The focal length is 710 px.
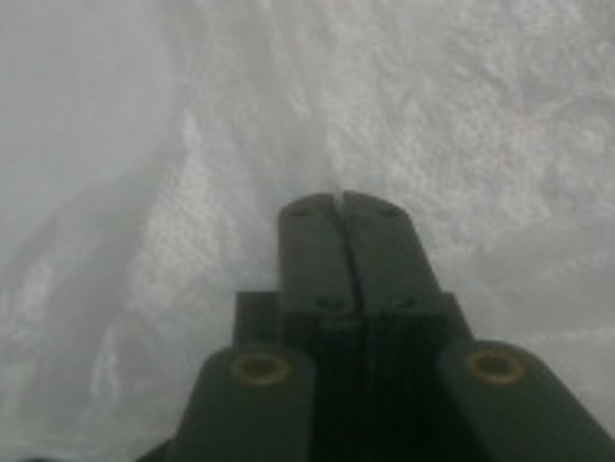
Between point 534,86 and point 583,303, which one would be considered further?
point 534,86

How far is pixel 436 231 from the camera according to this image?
10.7cm

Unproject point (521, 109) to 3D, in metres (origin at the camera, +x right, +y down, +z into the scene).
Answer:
(0.039, -0.022, 0.130)

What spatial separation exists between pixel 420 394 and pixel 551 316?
35 millimetres

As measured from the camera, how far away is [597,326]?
104mm

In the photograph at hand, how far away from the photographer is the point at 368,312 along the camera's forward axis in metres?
0.08

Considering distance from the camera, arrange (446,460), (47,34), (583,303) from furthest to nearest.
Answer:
1. (47,34)
2. (583,303)
3. (446,460)

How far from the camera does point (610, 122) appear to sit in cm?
13.0

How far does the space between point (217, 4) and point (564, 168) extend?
6.1 centimetres

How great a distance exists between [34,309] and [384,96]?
61mm

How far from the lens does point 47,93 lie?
0.12 metres

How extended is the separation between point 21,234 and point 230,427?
2.75 inches

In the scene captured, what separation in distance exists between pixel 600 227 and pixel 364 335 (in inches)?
1.90

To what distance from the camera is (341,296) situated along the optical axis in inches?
3.18

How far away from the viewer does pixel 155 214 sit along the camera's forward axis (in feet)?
0.34

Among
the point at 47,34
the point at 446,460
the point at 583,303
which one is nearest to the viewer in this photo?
the point at 446,460

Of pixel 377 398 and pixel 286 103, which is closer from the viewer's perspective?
pixel 377 398

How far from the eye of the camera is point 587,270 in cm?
10.6

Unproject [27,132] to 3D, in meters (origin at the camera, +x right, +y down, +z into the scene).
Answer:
(-0.050, -0.018, 0.124)

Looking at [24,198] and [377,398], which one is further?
[24,198]

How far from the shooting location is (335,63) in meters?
0.11

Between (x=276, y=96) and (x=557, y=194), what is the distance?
0.147ft

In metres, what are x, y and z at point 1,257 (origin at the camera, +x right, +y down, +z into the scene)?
(-0.051, 0.004, 0.117)
